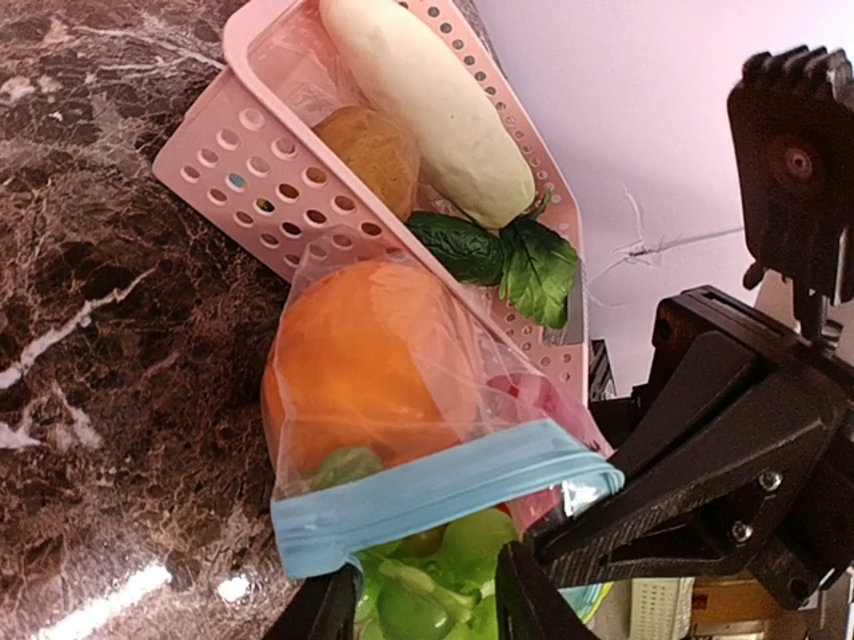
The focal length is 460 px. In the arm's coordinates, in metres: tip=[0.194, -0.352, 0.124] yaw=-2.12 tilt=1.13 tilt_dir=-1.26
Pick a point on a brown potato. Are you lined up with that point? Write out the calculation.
Brown potato: pixel (378, 150)
Where the gripper would land, going straight down: (410, 562)
Error right in the picture ≈ 0.031 m (measured in the arm's xy plane; from this camera angle, the point appears left of the landing spot)
Error up in the picture ≈ 0.156 m
Picture right, in the arm's axes = (cos(yaw), sin(yaw)) = (cos(-2.12), sin(-2.12)) = (-0.522, -0.853)
Picture up, in the arm's axes = (-sin(yaw), cos(yaw)) = (0.853, -0.522)
Move = error right × picture right + error up × picture up = 0.031 × (-0.522, -0.853) + 0.156 × (0.853, -0.522) = (0.117, -0.108) m
Goal = tip + move = (0.194, -0.352) + (0.117, -0.108) = (0.311, -0.460) m
Distance to move = √(0.117² + (-0.108)²) = 0.159 m
Lined up (within 0.02 m)? 0.159 ≥ 0.02, so no
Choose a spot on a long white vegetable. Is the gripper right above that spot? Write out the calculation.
Long white vegetable: pixel (407, 72)
Where the gripper would land, going straight down: (410, 562)
Error right in the picture ≈ 0.053 m
Error up in the picture ≈ 0.233 m
Picture right, in the arm's axes = (cos(yaw), sin(yaw)) = (cos(-2.12), sin(-2.12)) = (-0.522, -0.853)
Picture up, in the arm's axes = (-sin(yaw), cos(yaw)) = (0.853, -0.522)
Move = error right × picture right + error up × picture up = 0.053 × (-0.522, -0.853) + 0.233 × (0.853, -0.522) = (0.171, -0.167) m
Goal = tip + move = (0.194, -0.352) + (0.171, -0.167) = (0.365, -0.519) m
Distance to move = √(0.171² + (-0.167)²) = 0.239 m
Lined up (within 0.02 m)? 0.239 ≥ 0.02, so no
